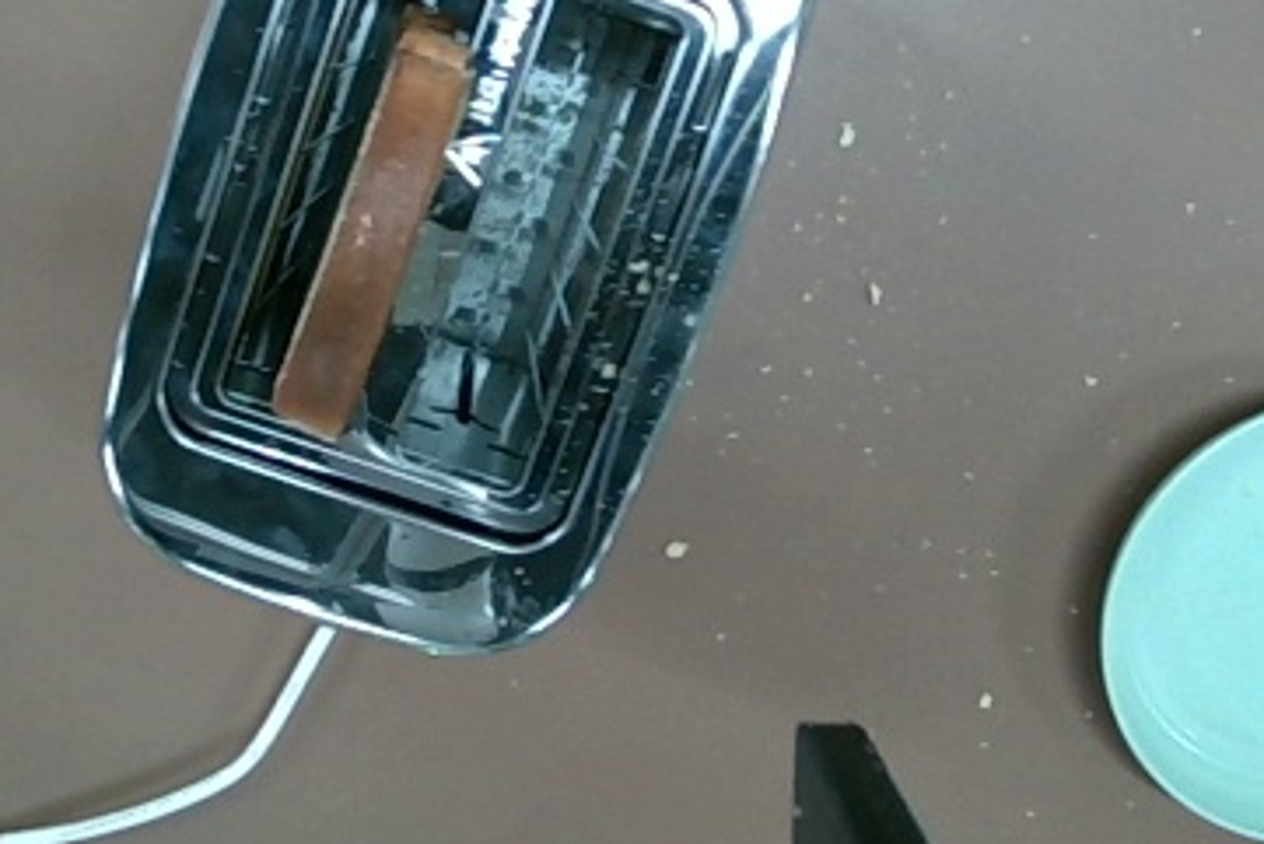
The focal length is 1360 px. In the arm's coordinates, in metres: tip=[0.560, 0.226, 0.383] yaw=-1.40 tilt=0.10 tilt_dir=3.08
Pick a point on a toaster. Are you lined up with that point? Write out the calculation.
Toaster: at (474, 260)
Going straight down, the gripper lands at: (465, 313)
Gap right in the image: about 0.003 m
Gap up in the image: about 0.015 m
Image right, in the arm's axes = (cos(yaw), sin(yaw)) = (cos(-1.40), sin(-1.40)) = (0.170, -0.985)
Image up, in the arm's axes = (-sin(yaw), cos(yaw)) = (0.985, 0.170)
Move = gap right * image right + gap up * image up = 0.003 * (0.170, -0.985) + 0.015 * (0.985, 0.170) = (0.015, 0.000) m
New position = tip + move = (0.560, 0.226) + (0.015, 0.000) = (0.575, 0.226) m
Length of the move = sqrt(0.015^2 + 0.000^2) = 0.015 m
Lined up (within 0.02 m)? 0.015 < 0.02, so yes
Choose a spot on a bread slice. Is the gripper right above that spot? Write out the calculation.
Bread slice: at (369, 225)
Going straight down, the gripper lands at: (465, 313)
Gap right in the image: about -0.019 m
Gap up in the image: about 0.037 m
Image right, in the arm's axes = (cos(yaw), sin(yaw)) = (cos(-1.40), sin(-1.40)) = (0.170, -0.985)
Image up, in the arm's axes = (-sin(yaw), cos(yaw)) = (0.985, 0.170)
Move = gap right * image right + gap up * image up = -0.019 * (0.170, -0.985) + 0.037 * (0.985, 0.170) = (0.033, 0.025) m
New position = tip + move = (0.560, 0.226) + (0.033, 0.025) = (0.593, 0.251) m
Length of the move = sqrt(0.033^2 + 0.025^2) = 0.041 m
Lined up (within 0.02 m)? 0.041 >= 0.02, so no
